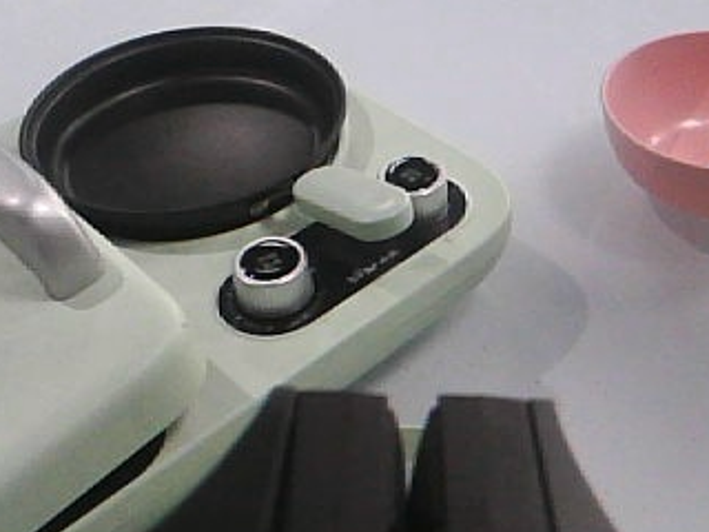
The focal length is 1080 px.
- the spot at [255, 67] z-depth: 24.3in
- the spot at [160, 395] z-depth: 16.0in
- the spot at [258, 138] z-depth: 22.9in
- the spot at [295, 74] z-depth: 23.7in
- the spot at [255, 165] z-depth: 22.2in
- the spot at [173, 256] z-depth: 20.1in
